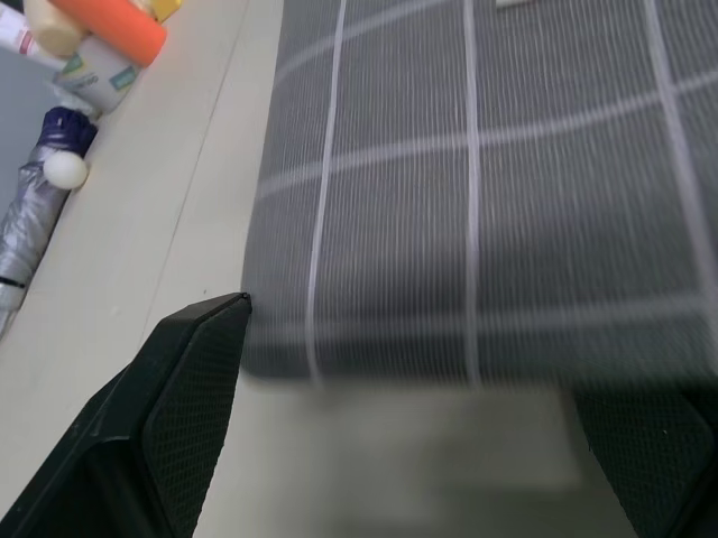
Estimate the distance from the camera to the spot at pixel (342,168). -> The spot at pixel (342,168) sits about 9.6 cm away.
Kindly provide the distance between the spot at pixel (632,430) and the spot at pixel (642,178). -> I'd say 4.0 cm.
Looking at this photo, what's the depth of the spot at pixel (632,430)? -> I'd say 7.1 cm.
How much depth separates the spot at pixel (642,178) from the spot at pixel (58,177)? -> 42.1 cm, approximately.
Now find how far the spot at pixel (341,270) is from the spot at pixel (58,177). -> Around 52.5 cm, point to point.
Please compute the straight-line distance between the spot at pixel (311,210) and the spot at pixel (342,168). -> Roughly 1.1 cm.
